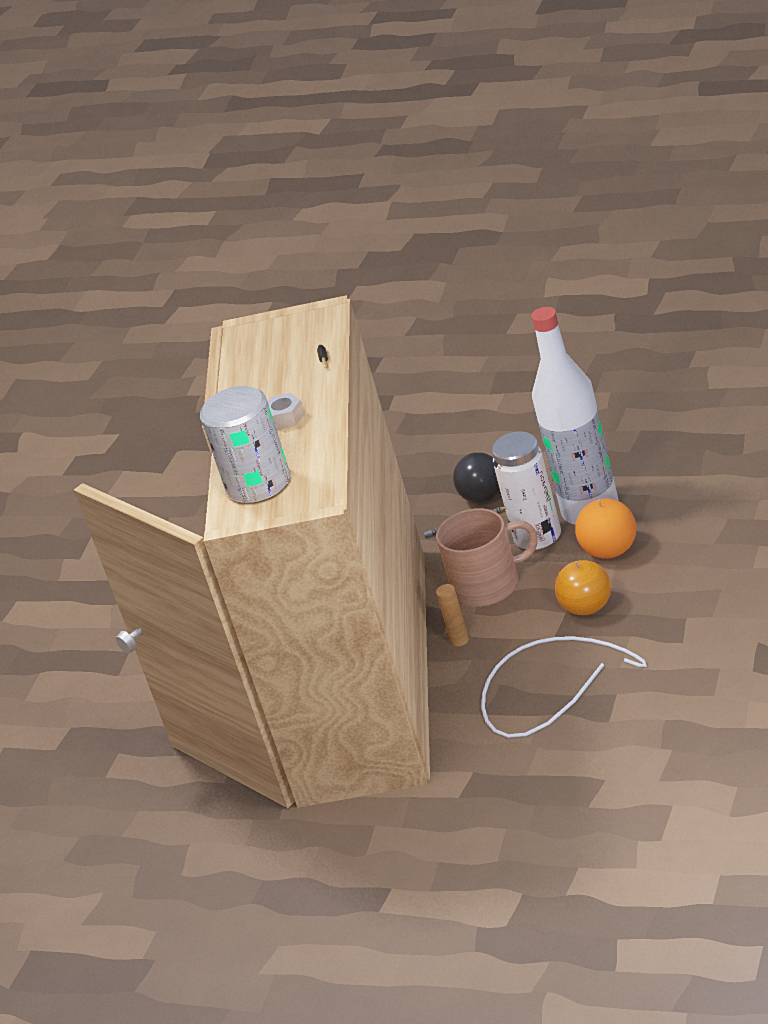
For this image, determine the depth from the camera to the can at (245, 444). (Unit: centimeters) 278cm
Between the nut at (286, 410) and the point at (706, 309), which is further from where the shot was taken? the point at (706, 309)
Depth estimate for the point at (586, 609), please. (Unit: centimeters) 315cm
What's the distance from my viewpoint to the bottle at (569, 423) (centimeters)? 323cm
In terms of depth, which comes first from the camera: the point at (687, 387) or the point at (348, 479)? the point at (348, 479)
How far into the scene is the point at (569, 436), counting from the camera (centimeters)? 324cm
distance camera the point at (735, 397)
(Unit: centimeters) 347cm
